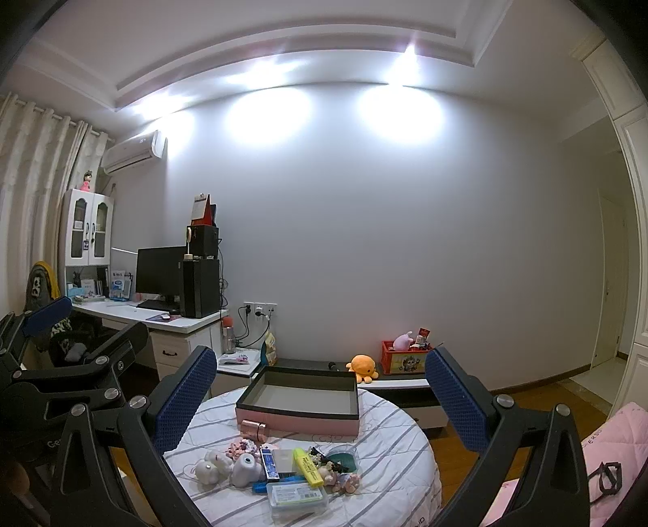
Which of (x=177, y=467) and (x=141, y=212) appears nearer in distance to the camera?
(x=177, y=467)

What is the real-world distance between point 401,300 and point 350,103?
1.516 m

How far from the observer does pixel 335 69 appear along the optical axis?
138.9 centimetres

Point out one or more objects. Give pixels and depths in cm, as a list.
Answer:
- yellow highlighter (308,466): 32.5 cm
- desk (161,327): 119.2 cm
- round dark-green dish (344,454): 35.3 cm
- blue pen (260,486): 29.2 cm
- blue oblong packet (269,464): 33.0 cm
- round table (397,442): 42.2 cm

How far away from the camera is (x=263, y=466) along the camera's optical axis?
1.084ft

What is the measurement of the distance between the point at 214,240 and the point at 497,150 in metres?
2.314

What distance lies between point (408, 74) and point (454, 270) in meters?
1.542

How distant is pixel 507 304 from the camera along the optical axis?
1.525 metres

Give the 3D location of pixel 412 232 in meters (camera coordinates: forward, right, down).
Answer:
(1.574, 0.624, -0.305)

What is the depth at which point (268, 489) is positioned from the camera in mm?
271

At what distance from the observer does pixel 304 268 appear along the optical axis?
164.7 centimetres

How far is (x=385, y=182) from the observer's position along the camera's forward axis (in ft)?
5.160

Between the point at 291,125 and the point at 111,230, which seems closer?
the point at 291,125

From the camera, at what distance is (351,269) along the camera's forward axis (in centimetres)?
162.1

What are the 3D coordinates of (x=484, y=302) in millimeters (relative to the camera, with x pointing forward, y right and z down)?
(1545, 1214, 177)

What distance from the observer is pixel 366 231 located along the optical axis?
1600 mm

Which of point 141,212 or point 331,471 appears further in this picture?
point 141,212

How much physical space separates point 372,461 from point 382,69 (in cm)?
217.5
